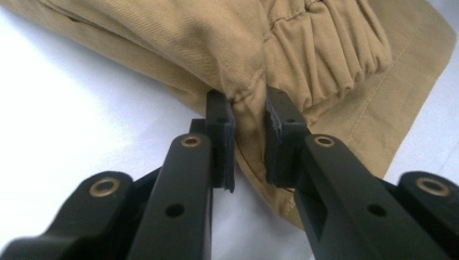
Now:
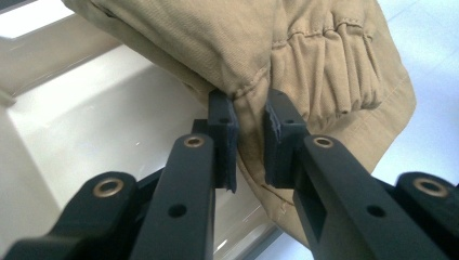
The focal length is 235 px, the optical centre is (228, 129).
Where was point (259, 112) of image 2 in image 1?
moved
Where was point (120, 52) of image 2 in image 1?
out of view
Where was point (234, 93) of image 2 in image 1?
moved
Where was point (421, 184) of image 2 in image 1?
on the gripper
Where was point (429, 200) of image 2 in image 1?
on the gripper
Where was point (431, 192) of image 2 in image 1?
on the gripper
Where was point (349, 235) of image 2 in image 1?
on the gripper
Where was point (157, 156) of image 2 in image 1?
out of view
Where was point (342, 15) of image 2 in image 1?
out of view
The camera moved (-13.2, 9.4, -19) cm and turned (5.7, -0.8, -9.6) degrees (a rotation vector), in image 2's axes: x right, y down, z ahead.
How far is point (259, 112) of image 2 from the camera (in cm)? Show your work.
In image 1: it moved, so can't triangulate
Depth ≈ 10.3 cm
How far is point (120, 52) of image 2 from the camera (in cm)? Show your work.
In image 1: out of view, so can't triangulate
Depth ≈ 26.5 cm
